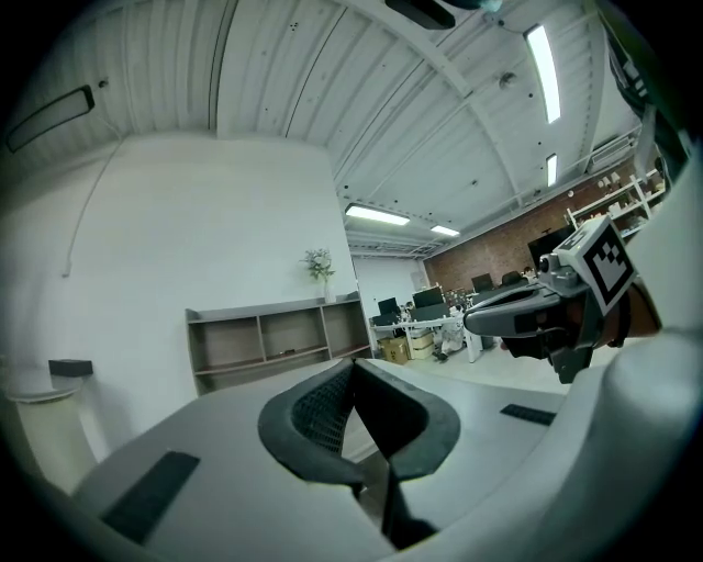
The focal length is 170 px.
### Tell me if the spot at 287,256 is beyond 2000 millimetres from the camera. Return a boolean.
False

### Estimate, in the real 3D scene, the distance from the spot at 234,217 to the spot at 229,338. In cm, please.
78.3

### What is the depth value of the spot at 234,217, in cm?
95.4

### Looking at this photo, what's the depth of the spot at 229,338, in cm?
76.4

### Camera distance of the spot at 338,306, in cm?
115.8

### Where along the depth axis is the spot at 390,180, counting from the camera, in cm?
254.6

